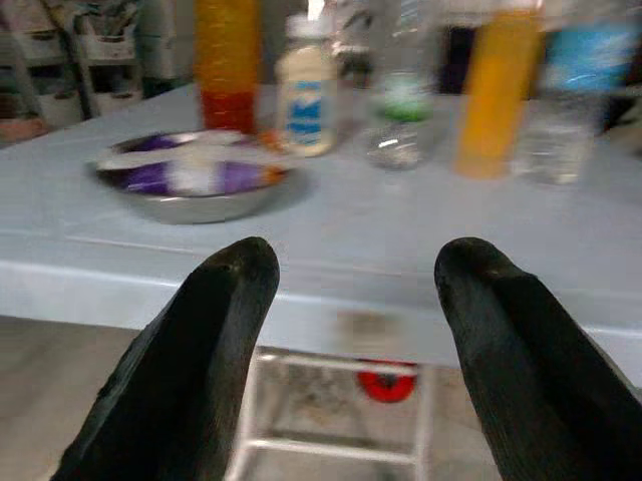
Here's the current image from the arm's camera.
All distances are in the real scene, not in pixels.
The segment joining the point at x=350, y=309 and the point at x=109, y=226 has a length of 0.170 m.
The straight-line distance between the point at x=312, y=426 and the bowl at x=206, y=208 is 0.823 m.
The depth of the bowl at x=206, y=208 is 0.270 m.
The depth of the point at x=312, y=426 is 0.946 m.
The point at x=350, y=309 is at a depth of 0.213 m.
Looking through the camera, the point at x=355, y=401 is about 1.016 m away.
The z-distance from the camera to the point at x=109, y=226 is 0.267 m.
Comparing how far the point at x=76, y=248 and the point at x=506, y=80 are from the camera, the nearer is the point at x=76, y=248.
